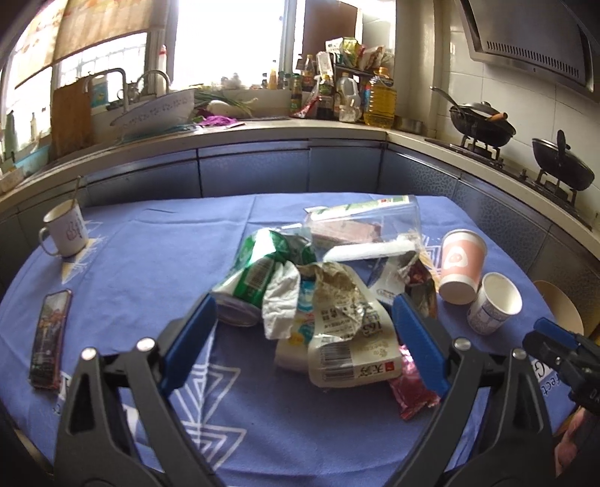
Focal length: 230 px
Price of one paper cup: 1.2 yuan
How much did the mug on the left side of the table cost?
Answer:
The photo can't tell us what the mug cost.
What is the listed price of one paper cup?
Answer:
1.2 yuan
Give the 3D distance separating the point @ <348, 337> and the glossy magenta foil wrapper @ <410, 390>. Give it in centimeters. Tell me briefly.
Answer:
It's about 8 cm.
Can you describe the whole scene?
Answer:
A table with a blue patterned cloth holds a heap of crumpled wrappers and packaging, with a mug and a phone on the left and two paper cups on the right. Behind it, a kitchen counter curves around the room beneath bright windows, with bottles and a basin on it. Dark pans sit on a stove at the right under a range hood.
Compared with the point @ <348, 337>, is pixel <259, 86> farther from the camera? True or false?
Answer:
true
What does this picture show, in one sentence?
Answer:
It shows a pile of used packaging on a blue-covered table in a kitchen, seen from behind a gripper's jaws.
